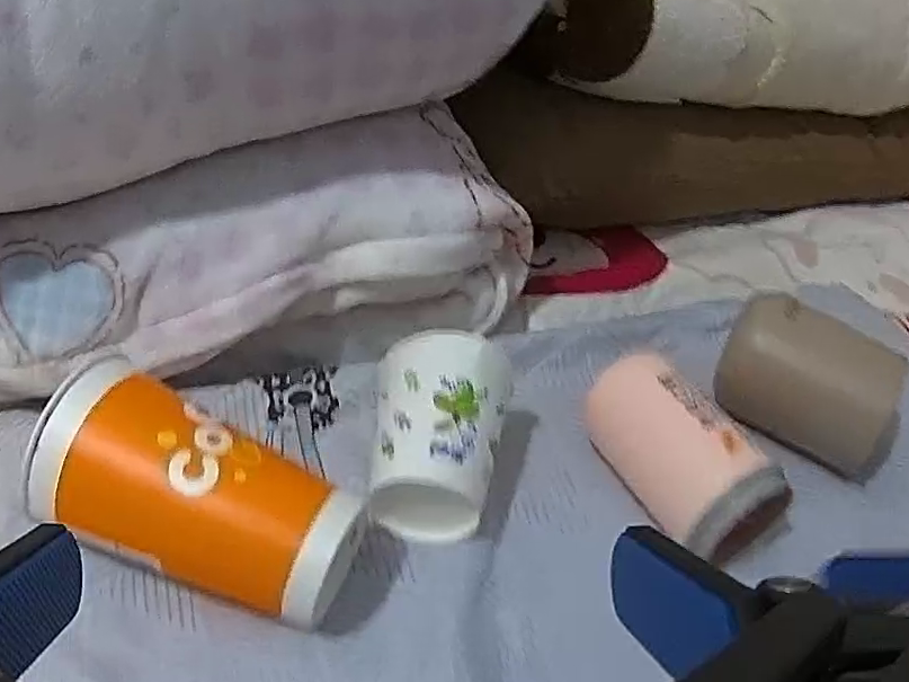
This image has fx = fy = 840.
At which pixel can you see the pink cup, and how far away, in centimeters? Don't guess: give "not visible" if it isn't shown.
x=677, y=453, 37.6 cm
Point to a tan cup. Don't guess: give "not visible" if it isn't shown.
x=807, y=386
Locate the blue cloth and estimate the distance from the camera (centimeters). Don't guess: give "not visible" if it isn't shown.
x=440, y=656, 34.4 cm
